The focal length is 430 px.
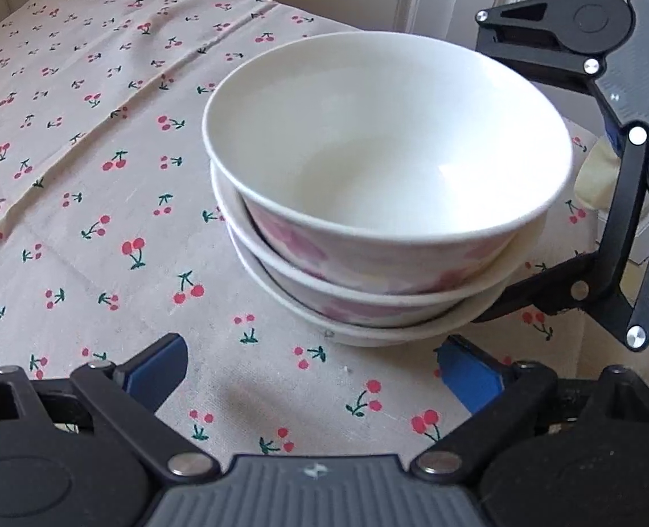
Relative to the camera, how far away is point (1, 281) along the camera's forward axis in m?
0.17

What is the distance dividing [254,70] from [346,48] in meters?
0.04

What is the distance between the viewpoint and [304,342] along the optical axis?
0.575 ft

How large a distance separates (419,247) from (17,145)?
0.27m

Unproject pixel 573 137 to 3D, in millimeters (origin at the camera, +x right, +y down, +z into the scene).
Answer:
(179, -87, 256)

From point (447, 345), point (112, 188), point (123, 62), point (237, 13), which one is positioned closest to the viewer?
point (447, 345)

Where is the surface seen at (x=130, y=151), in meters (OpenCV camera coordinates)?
(-0.114, -0.064, 0.224)

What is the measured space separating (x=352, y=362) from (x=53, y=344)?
0.14 meters

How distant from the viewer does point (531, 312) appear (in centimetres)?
18.8

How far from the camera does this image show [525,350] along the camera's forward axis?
0.586 ft

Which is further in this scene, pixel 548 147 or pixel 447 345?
pixel 447 345

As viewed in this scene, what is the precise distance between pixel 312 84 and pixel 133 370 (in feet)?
0.40

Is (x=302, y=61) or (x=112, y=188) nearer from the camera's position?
(x=302, y=61)

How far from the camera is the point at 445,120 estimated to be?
0.513ft

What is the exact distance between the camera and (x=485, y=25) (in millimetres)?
182

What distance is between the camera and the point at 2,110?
24.0 cm

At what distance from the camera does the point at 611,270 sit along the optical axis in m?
0.12

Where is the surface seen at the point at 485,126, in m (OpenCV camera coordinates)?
(0.060, -0.050, 0.144)

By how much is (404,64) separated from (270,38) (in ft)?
0.57

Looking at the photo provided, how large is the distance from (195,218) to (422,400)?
0.14 metres

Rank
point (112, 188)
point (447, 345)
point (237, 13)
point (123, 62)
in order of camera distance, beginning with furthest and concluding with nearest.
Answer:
point (237, 13) > point (123, 62) > point (112, 188) > point (447, 345)

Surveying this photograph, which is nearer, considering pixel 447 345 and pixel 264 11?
pixel 447 345

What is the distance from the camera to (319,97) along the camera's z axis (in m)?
0.16
